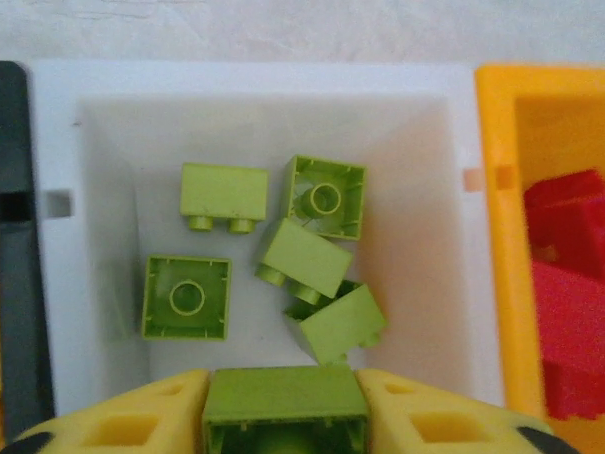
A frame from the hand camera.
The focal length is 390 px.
Query: Do you need to move left to be aligned with the black bin @ x=5, y=150? Write 1 for yes and 0 for no.
Result: 1
Query: How far away along the pointing direction is the white bin @ x=255, y=80 from the gripper fingertips?
Result: 41 millimeters.
Query: how far the lime green brick @ x=285, y=400 from gripper fingers
Result: 19 millimeters.
